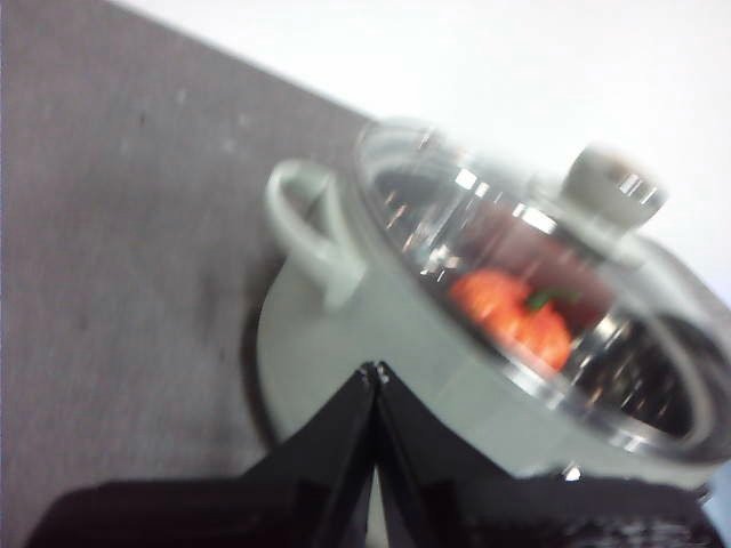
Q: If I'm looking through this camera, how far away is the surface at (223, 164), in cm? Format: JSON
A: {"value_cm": 47.9}
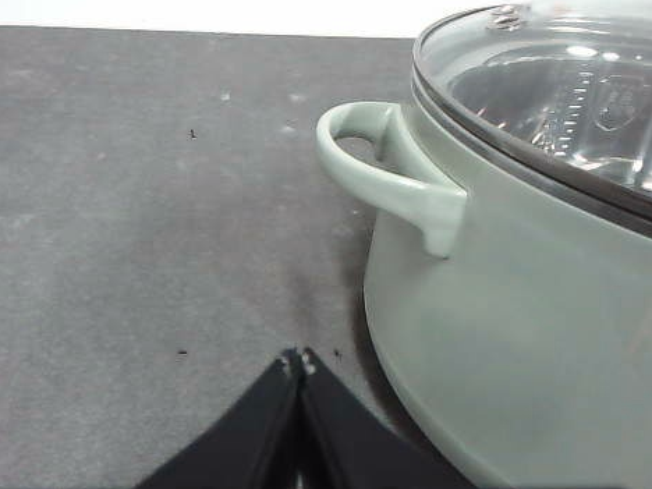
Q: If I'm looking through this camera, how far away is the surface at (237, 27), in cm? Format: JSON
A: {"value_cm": 74.2}
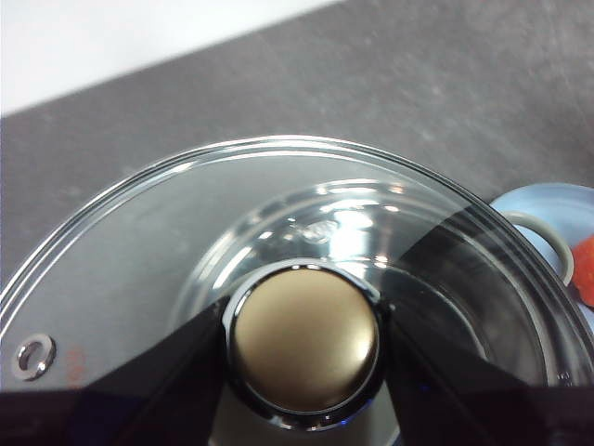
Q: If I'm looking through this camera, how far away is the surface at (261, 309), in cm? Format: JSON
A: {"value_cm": 10.5}
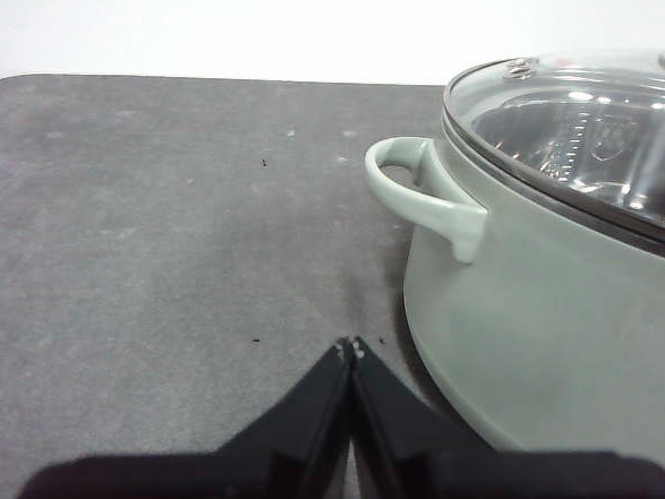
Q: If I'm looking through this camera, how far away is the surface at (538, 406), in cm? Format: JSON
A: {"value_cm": 20.3}
